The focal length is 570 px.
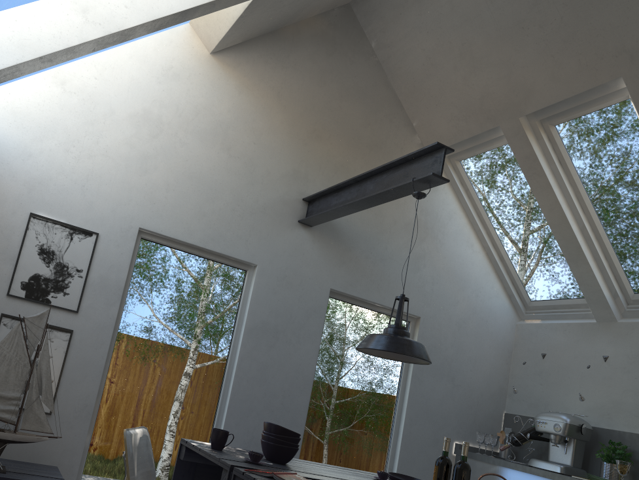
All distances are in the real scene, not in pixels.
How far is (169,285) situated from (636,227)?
3.59 m

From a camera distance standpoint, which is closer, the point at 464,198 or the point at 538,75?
the point at 538,75

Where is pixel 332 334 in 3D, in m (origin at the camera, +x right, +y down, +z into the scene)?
(0.10, 0.80, 4.87)

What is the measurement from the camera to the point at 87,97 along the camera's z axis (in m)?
4.01

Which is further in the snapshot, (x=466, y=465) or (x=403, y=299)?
(x=403, y=299)

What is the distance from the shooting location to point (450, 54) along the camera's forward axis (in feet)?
16.2

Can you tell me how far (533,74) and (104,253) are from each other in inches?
133

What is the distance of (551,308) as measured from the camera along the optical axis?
569cm

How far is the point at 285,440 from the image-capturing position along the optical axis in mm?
3138

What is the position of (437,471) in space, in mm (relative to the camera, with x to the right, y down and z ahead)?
(639, 1280, 3181)

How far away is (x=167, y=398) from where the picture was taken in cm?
406

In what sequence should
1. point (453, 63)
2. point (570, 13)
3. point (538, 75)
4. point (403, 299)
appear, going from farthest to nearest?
point (453, 63)
point (538, 75)
point (570, 13)
point (403, 299)

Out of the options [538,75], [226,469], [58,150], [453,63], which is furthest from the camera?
[453,63]

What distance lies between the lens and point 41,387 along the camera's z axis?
3.16 m

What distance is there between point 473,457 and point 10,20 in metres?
4.74

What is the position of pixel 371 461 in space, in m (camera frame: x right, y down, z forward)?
(0.43, 1.90, 4.89)

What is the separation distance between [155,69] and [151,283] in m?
1.62

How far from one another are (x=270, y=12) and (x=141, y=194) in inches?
65.5

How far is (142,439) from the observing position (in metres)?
3.06

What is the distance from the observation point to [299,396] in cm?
454

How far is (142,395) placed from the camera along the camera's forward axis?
3.97 m

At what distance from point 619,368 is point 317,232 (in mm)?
2660

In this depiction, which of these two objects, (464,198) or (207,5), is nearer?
(207,5)
